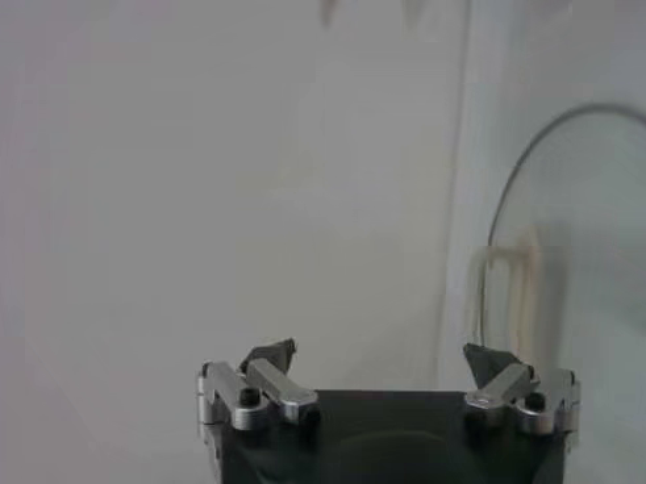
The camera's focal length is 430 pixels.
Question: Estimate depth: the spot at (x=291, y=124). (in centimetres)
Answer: Approximately 59.6 centimetres

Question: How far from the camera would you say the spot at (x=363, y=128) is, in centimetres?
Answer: Approximately 59.1 centimetres

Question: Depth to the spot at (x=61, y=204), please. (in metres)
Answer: Approximately 0.620 metres

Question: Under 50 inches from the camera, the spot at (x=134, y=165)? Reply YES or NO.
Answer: YES

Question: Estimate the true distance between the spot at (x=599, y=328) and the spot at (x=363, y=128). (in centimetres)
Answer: Approximately 41.7 centimetres

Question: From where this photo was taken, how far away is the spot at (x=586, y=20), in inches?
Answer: Approximately 11.2 inches

